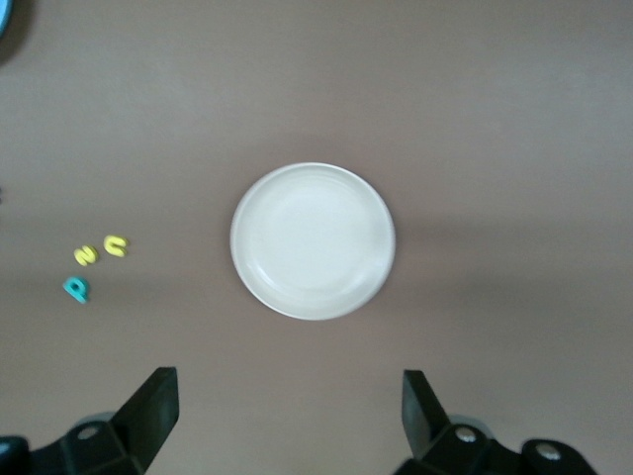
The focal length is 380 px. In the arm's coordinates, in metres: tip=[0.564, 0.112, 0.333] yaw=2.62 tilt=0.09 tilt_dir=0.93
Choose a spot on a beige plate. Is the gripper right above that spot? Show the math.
Beige plate: at (314, 240)
Spot straight below the gripper: (310, 232)
Error right in the image ≈ 0.004 m
Error up in the image ≈ -0.011 m
Image right, in the arm's axes = (cos(yaw), sin(yaw)) = (cos(2.62), sin(2.62)) = (-0.867, 0.498)
Image up, in the arm's axes = (-sin(yaw), cos(yaw)) = (-0.498, -0.867)
Move = error right × image right + error up × image up = 0.004 × (-0.867, 0.498) + (-0.011) × (-0.498, -0.867) = (0.002, 0.012) m
Target = tip + move = (0.564, 0.112) + (0.002, 0.012) = (0.566, 0.124) m
Distance to move = √(0.002² + 0.012²) = 0.012 m
Lined up (within 0.02 m)? 0.012 < 0.02, so yes
